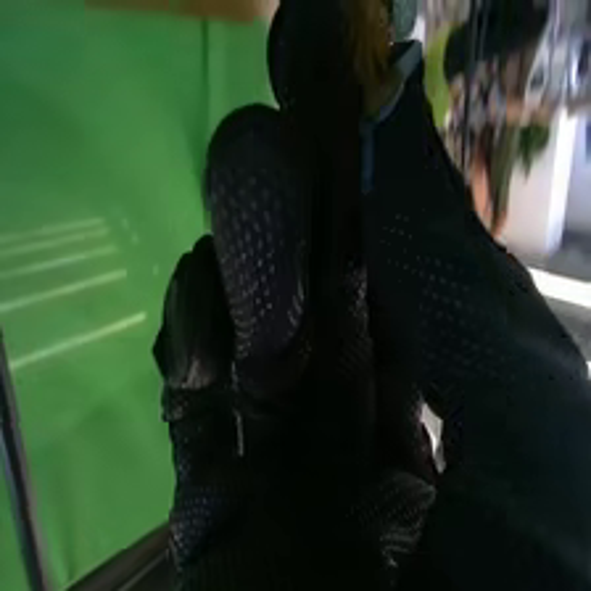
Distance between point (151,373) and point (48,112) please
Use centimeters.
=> 60.3 centimeters
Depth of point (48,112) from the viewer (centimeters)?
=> 90.1 centimeters
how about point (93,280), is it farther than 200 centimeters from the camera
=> no
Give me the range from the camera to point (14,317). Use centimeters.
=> 90.9 centimeters
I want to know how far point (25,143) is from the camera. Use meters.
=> 0.876 meters
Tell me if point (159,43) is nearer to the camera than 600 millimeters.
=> no
